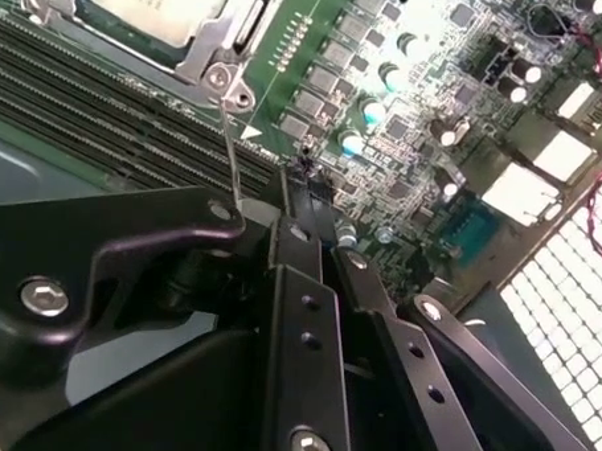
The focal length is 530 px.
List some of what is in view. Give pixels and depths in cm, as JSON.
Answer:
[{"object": "cpu cover", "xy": [249, 24], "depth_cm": 18.6}]

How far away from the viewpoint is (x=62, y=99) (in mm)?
197

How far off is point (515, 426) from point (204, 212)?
0.071 metres

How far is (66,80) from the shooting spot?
0.638 feet

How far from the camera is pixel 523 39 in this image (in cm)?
19.6

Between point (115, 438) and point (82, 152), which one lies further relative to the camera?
point (82, 152)

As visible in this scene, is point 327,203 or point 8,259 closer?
point 8,259

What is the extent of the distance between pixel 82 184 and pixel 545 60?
0.188 meters

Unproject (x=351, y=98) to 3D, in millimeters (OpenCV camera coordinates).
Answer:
(19, -49, 205)

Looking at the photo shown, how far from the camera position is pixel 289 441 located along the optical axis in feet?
0.208

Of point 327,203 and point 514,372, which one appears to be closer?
point 327,203

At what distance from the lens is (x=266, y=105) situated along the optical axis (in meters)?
0.204

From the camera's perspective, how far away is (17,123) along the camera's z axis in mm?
201

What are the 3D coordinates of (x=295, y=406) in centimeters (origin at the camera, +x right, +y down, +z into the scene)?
(-0.1, 2.4, 6.9)

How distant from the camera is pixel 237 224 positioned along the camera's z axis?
110 mm

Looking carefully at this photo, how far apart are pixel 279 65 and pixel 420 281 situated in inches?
4.14

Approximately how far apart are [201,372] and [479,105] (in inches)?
6.67

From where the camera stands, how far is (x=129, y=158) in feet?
0.690
